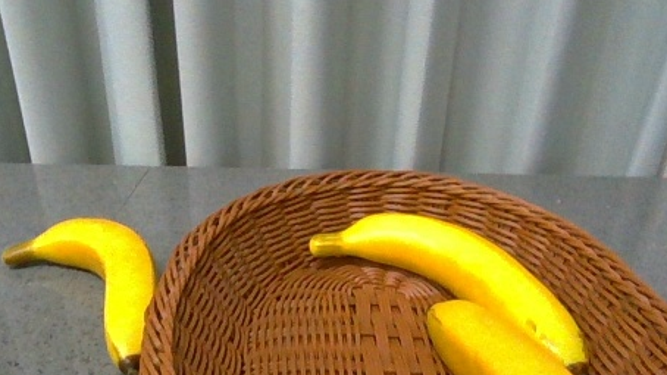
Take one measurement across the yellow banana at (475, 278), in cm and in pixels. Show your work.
Real size ≈ 15.8 cm
Opposite edges: (351, 225), (575, 322)
Size in pixels = √((575 - 351)² + (322 - 225)²) = 244 px
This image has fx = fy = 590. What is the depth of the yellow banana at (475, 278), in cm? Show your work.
Depth = focal length · real size / size in pixels = 590 · 15.8 / 244 = 38.2 cm
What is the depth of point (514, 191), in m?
0.590
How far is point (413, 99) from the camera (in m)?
0.608
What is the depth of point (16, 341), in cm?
36.9
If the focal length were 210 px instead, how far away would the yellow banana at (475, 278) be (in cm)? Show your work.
Depth = focal length · real size / size in pixels = 210 · 15.8 / 244 = 13.6 cm
